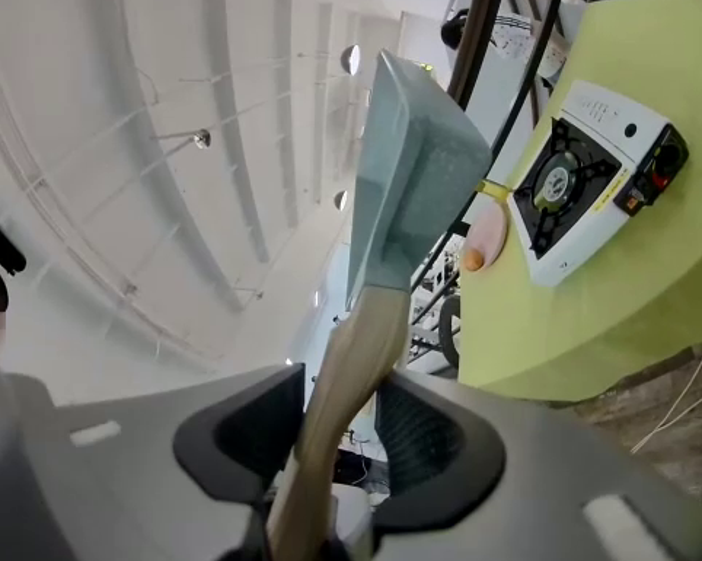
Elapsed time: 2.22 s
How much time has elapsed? The elapsed time is 2.22 s.
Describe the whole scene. A gripper holds up a tool with a grey-blue head in a large room with a white ceiling. To the right, a yellow-green table holds a portable burner and a pink plate with a brownish-orange, rounded item on it. The view is tilted, so the table slants and the ceiling fills much of the left side.
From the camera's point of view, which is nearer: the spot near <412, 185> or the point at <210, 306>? the spot near <412, 185>
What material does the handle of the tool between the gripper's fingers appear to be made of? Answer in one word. Wood
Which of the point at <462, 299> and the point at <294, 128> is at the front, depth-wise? the point at <462, 299>
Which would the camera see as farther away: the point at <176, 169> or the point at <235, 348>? the point at <235, 348>
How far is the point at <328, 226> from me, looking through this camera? approx. 5.41 m
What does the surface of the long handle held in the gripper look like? It is pale tan with visible streaks of grain running along it.
